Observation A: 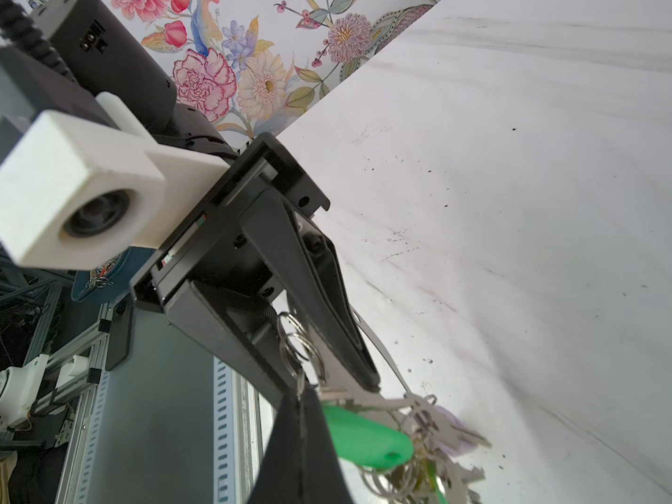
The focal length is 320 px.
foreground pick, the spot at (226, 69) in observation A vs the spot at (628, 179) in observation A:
the spot at (628, 179) in observation A
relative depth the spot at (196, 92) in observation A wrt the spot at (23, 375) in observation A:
-15.5 centimeters
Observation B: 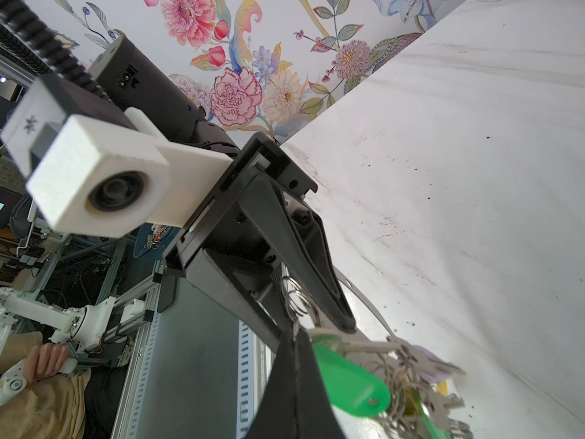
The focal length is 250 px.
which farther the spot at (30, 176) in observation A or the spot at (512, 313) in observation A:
the spot at (512, 313) in observation A
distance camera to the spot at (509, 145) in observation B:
32.7 centimeters
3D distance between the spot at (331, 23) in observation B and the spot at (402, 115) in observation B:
26.8 centimeters
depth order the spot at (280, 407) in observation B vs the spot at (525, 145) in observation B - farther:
the spot at (525, 145) in observation B
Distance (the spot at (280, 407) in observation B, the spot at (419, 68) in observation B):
59.0 centimeters
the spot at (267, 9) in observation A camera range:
52.8 centimeters
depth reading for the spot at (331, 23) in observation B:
53.6 centimeters
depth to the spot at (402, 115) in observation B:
46.2 centimeters
